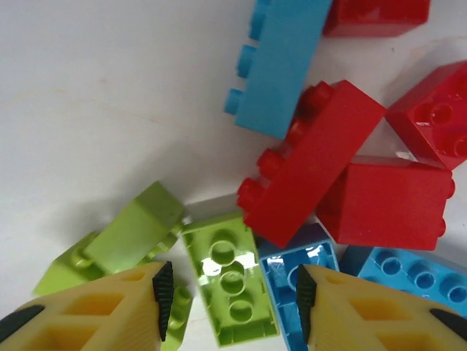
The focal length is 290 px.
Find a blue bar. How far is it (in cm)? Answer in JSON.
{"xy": [280, 66], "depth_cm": 9.8}
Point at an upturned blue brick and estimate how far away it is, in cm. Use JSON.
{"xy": [292, 267], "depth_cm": 12.3}
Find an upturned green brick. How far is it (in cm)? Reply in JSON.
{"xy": [229, 284], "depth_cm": 13.9}
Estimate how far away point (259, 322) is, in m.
0.144
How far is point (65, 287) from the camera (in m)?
0.117
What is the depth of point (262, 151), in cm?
13.5
